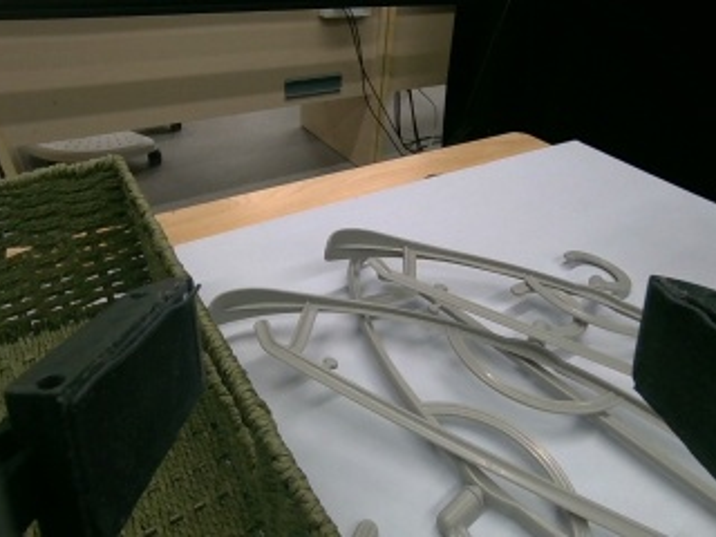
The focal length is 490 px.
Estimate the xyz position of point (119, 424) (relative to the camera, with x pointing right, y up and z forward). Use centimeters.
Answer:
(-3.3, -2.1, 6.7)

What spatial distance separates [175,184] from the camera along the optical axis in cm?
174.2

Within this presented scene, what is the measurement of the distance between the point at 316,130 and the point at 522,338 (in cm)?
194.9

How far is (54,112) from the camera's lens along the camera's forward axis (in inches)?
48.70

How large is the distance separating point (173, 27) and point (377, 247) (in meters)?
1.175

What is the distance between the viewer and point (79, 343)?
2.71 inches

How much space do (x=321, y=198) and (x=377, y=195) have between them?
68 mm

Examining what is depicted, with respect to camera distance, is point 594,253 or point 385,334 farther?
point 594,253

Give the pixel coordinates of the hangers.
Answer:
(453, 336)

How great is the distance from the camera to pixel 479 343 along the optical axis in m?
0.370

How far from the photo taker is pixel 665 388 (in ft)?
0.273

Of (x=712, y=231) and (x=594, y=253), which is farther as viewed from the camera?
(x=712, y=231)

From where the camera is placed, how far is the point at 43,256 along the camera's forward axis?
32.3 centimetres

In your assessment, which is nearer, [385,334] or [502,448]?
[502,448]

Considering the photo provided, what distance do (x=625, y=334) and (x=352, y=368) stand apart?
221 mm

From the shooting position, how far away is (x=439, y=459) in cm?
28.9

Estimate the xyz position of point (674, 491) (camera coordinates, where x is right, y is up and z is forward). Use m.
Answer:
(0.186, -0.131, 0.280)

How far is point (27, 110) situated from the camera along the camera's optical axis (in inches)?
47.36
